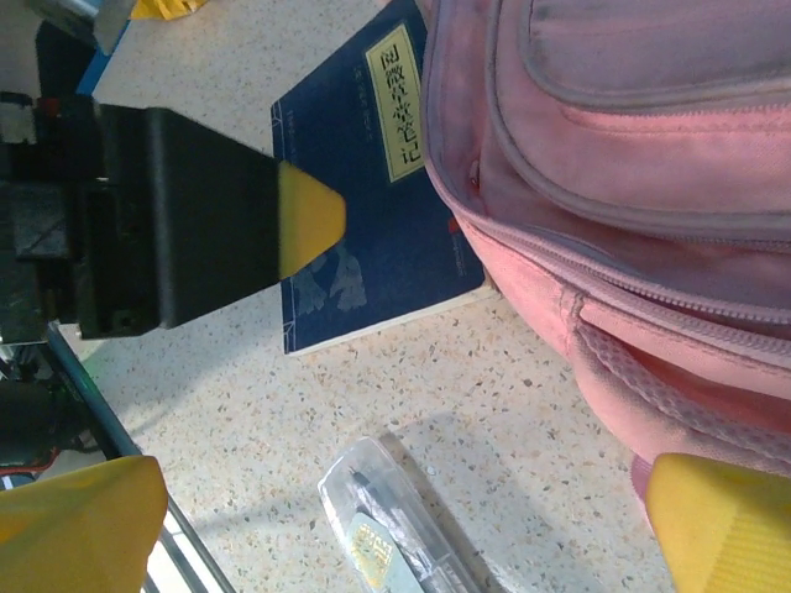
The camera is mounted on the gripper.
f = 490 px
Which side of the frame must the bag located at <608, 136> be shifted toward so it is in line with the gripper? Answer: left
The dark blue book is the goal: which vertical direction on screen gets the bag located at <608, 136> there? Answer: down
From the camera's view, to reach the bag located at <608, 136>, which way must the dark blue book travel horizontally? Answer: right
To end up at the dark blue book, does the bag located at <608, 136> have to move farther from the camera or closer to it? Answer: farther
